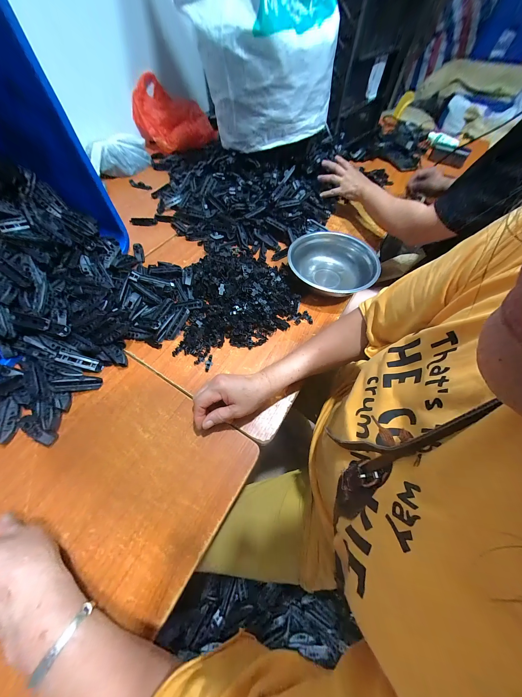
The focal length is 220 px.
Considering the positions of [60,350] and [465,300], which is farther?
[60,350]

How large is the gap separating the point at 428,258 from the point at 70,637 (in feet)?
3.072

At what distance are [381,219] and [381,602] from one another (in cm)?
72.4

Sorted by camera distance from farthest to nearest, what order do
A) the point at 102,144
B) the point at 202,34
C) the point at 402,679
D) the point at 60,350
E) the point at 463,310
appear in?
the point at 102,144, the point at 202,34, the point at 60,350, the point at 463,310, the point at 402,679

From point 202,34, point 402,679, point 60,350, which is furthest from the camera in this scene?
point 202,34

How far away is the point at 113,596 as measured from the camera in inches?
10.55

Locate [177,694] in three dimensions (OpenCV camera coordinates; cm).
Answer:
(-6.9, 28.5, 18.2)

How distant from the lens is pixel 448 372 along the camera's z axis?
0.196 meters

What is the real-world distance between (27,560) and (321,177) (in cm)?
94.7

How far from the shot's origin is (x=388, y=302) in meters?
0.317

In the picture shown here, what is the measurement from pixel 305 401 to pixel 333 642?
1.930ft

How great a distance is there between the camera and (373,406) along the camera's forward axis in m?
0.268

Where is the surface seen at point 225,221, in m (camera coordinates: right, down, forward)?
(-0.098, -0.351, 0.610)

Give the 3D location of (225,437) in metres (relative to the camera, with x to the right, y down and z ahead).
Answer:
(-0.058, 0.144, 0.359)

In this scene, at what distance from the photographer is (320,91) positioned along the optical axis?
564 millimetres

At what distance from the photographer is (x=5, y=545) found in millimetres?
226

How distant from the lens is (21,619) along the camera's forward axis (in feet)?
0.633

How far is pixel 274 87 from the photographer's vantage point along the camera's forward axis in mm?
505

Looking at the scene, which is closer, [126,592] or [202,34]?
[126,592]

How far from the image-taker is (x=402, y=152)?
0.979 meters

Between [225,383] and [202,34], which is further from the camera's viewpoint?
[202,34]

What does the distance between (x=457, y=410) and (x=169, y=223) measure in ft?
2.437

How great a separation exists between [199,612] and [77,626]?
1.575 ft
